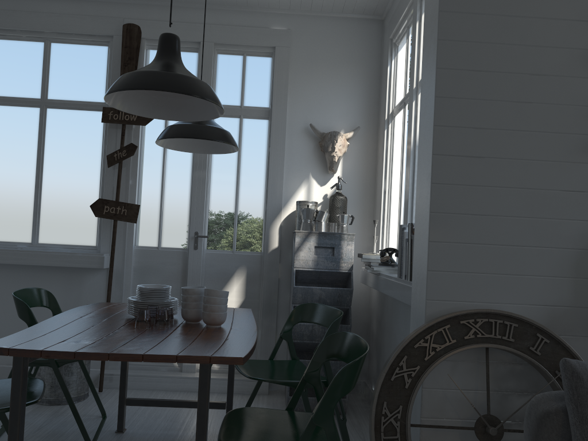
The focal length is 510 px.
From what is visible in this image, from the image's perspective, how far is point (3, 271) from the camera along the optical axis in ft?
15.8

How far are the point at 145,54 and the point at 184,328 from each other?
322cm

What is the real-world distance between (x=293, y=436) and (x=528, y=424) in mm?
994

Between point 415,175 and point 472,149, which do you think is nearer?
point 472,149

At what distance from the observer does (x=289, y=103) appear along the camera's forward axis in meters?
4.94

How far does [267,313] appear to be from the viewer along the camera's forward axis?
487 cm

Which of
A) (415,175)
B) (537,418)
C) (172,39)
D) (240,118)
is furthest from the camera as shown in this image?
(240,118)

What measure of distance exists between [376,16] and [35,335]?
13.7 feet

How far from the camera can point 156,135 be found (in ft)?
16.2

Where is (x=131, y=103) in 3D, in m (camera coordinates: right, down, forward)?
(-0.96, -0.74, 3.00)

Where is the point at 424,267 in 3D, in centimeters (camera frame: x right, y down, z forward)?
(67, 20, 263)

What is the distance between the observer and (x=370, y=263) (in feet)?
13.6

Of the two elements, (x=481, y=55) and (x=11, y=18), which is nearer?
(x=481, y=55)

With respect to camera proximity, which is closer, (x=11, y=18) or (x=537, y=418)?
(x=537, y=418)

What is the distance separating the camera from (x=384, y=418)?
7.97 feet

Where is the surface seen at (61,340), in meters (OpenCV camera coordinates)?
(-1.06, 0.50, 2.31)

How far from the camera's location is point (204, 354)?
2.14 m

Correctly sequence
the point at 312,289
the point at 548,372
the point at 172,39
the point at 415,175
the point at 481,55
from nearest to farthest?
1. the point at 548,372
2. the point at 481,55
3. the point at 172,39
4. the point at 415,175
5. the point at 312,289

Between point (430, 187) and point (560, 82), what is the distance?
87cm

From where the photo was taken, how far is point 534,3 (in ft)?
8.65

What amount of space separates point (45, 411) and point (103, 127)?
2591 mm

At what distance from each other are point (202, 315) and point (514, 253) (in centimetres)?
170

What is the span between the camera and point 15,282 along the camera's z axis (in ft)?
15.8
